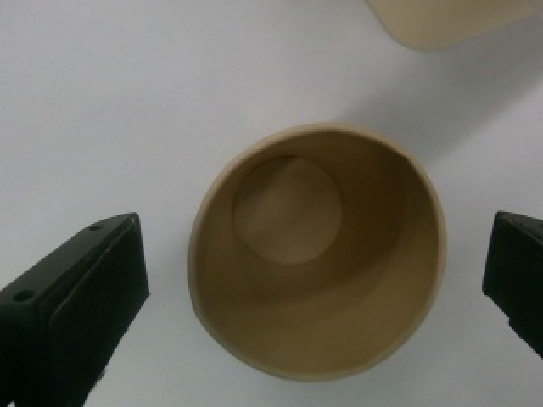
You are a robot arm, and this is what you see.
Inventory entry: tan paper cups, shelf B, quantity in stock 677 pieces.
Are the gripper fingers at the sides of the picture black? Yes, the gripper fingers are black.
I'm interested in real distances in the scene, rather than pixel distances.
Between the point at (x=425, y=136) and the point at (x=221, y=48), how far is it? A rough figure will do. 0.11 metres
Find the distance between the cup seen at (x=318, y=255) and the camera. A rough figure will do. 0.18 metres
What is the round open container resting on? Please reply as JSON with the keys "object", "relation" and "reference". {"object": "tan round open container", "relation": "on", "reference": "whitish surface"}
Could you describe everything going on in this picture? A tan, round, open container that looks like a cup is seen from above on a plain whitish surface, with its inside visible. Black gripper fingers show at the left and right edges. Part of a cream-coloured object with a rounded edge is at the top right, and a soft shadow falls on the surface below it.
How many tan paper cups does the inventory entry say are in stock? The entry lists 677 pieces in stock.
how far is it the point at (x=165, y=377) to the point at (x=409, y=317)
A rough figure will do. 0.14 metres
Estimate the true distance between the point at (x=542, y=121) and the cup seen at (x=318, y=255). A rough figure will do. 0.13 metres
